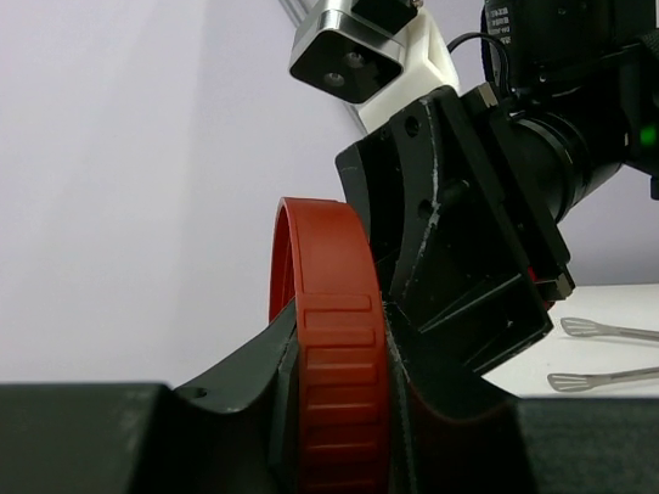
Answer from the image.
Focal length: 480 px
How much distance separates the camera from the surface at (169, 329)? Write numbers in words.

sixty-eight centimetres

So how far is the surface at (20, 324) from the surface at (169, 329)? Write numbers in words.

eighteen centimetres

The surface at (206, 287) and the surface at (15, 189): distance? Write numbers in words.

twenty-eight centimetres

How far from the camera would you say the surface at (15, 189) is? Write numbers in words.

fifty-eight centimetres

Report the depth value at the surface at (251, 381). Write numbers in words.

eight centimetres

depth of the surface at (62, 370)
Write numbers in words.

sixty centimetres

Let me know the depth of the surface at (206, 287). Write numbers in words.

seventy-two centimetres

